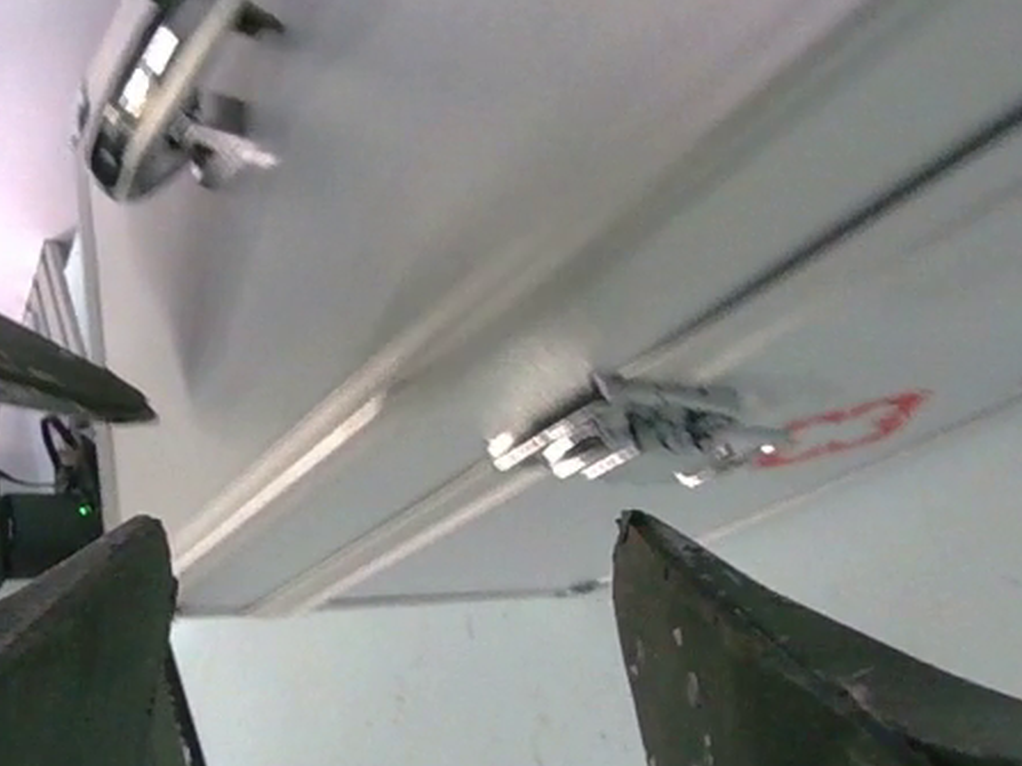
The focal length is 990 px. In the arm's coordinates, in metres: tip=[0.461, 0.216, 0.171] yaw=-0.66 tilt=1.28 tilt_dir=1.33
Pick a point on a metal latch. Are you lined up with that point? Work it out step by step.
Metal latch: pixel (652, 426)
Spot straight below the gripper: (904, 558)
Gap right in the picture ≈ 0.022 m (measured parallel to the ground, though from here the point appears left of the landing spot)
Gap up in the picture ≈ 0.017 m
Picture right, in the arm's axes = (cos(yaw), sin(yaw)) = (cos(-0.66), sin(-0.66)) = (0.790, -0.613)
Picture up, in the arm's axes = (-sin(yaw), cos(yaw)) = (0.613, 0.790)
Move = gap right * picture right + gap up * picture up = 0.022 * (0.790, -0.613) + 0.017 * (0.613, 0.790) = (0.028, 0.000) m
Target = tip + move = (0.461, 0.216) + (0.028, 0.000) = (0.489, 0.216) m
Length of the move = sqrt(0.028^2 + 0.000^2) = 0.028 m
Lined up (within 0.02 m)? 0.028 >= 0.02, so no
